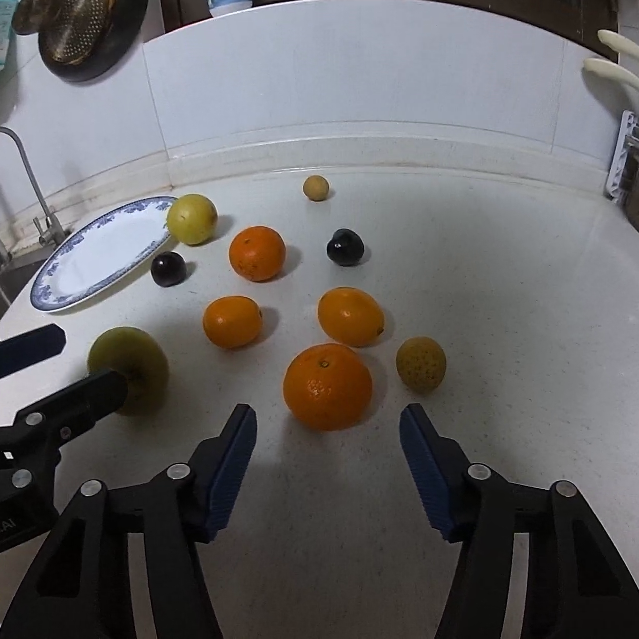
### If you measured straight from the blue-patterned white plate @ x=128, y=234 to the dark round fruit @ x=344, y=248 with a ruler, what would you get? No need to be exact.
27 centimeters.

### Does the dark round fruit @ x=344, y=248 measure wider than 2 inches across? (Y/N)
N.

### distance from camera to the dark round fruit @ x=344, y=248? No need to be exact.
22 centimeters.

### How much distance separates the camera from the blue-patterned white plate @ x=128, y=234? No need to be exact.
31 centimeters.

